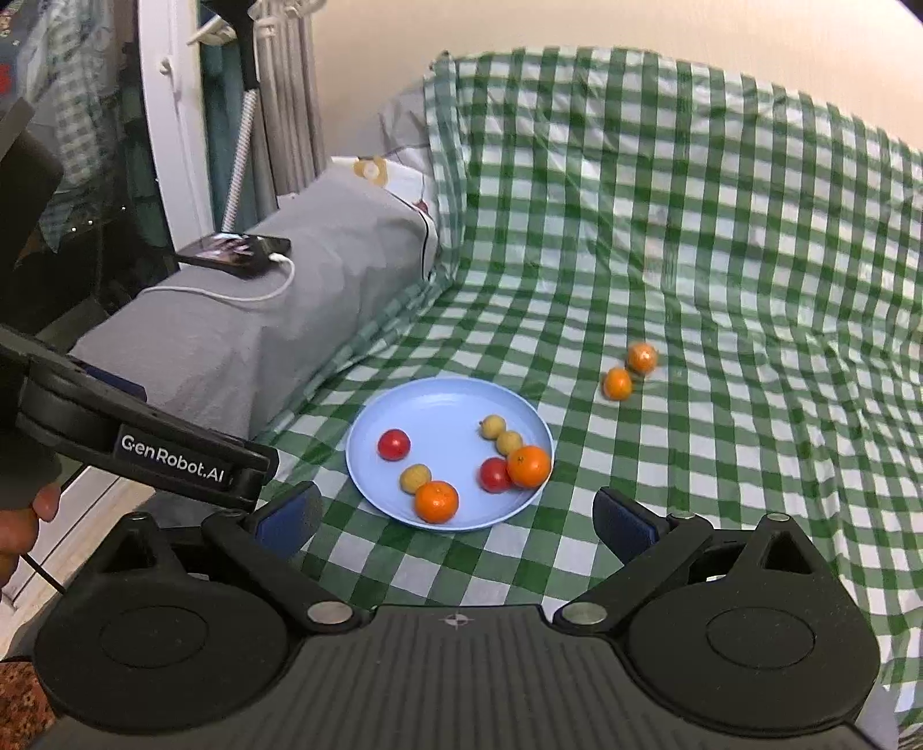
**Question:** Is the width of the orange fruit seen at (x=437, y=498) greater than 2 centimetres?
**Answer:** Yes.

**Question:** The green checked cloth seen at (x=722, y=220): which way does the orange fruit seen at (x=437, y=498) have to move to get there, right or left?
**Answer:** Right.

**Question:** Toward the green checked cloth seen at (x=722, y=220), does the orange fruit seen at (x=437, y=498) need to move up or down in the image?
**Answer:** Up.

